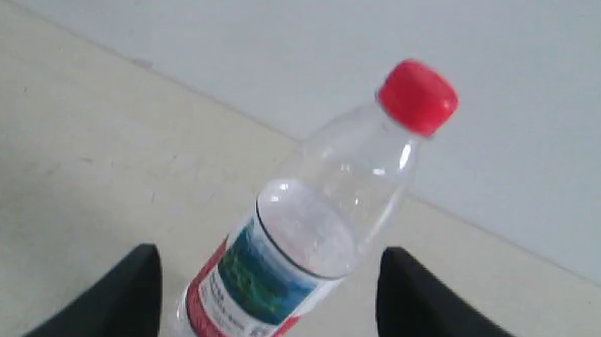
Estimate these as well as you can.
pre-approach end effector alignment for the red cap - 2.0 in right, then 1.0 in up
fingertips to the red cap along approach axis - 3.1 in
